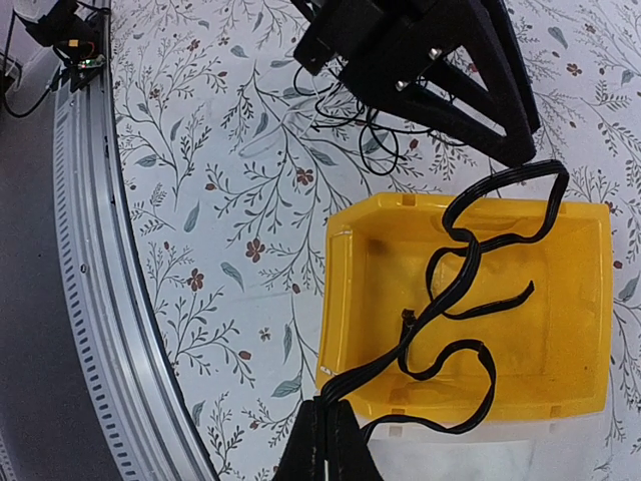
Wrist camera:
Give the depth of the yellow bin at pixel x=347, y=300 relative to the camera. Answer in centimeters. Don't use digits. twenty-one centimetres
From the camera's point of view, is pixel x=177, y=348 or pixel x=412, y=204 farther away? pixel x=177, y=348
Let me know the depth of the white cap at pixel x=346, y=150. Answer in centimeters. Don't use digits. not in frame
